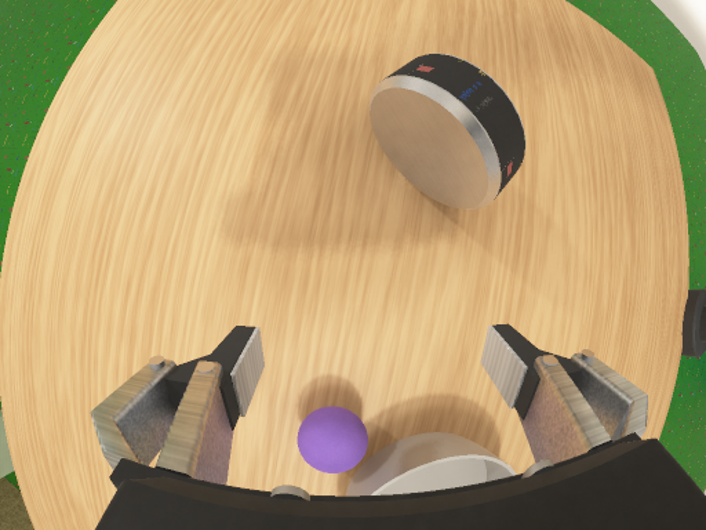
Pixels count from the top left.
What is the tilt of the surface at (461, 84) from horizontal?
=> Approx. 9 degrees
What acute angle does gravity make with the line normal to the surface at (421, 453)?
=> Approx. 85 degrees
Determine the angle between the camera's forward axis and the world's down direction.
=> Approx. 7 degrees
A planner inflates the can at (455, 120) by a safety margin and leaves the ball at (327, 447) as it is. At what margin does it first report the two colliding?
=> Approx. 13 cm
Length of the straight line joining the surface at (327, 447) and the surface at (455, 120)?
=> Approx. 16 cm
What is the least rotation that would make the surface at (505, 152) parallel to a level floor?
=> Approx. 40 degrees
